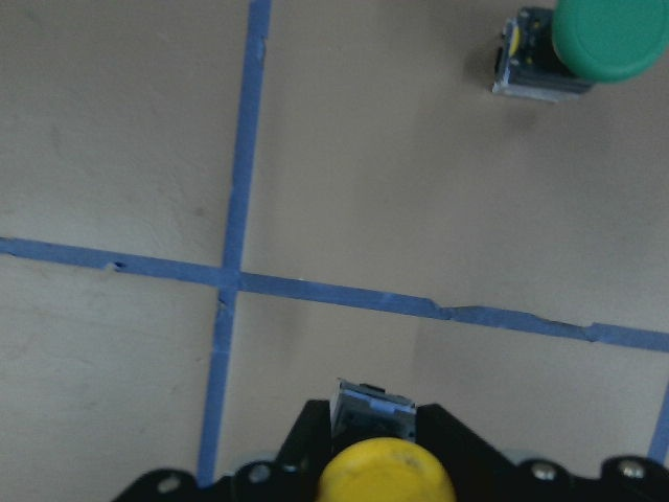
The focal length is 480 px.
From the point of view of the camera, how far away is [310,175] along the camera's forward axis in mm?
238

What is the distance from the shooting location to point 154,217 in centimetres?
24.3

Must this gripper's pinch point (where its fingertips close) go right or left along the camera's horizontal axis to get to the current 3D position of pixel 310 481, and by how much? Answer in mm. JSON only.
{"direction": "left", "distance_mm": 18}

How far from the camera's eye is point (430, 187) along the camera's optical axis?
23.7 cm

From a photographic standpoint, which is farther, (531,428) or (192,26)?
(531,428)

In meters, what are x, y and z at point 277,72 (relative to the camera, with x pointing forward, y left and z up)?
(0.230, 0.030, 0.083)

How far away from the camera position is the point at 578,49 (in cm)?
15.7

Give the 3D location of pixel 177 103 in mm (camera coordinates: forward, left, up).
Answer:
(234, 79, 70)

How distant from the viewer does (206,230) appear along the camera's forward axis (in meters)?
0.24

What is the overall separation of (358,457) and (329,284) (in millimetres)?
133

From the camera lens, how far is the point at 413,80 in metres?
0.23

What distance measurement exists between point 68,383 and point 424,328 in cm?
19.2

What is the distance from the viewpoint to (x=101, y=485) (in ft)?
0.88

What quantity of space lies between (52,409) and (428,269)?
0.21 m

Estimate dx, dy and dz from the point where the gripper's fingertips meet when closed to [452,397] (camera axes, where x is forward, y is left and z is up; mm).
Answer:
(95, -48, -19)

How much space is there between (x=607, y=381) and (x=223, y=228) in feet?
0.70

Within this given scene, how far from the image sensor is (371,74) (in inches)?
9.03

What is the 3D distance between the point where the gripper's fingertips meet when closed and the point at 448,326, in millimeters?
101

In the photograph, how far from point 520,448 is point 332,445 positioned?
166 mm

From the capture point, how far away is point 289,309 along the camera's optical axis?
249 millimetres

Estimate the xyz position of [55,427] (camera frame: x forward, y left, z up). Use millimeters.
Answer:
(263, 156, -98)

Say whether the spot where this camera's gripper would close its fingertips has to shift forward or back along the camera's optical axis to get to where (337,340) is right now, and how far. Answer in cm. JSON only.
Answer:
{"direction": "forward", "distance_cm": 9.1}

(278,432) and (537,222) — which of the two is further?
(278,432)

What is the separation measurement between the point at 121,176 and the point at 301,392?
0.14 metres

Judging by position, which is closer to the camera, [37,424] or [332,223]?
[332,223]
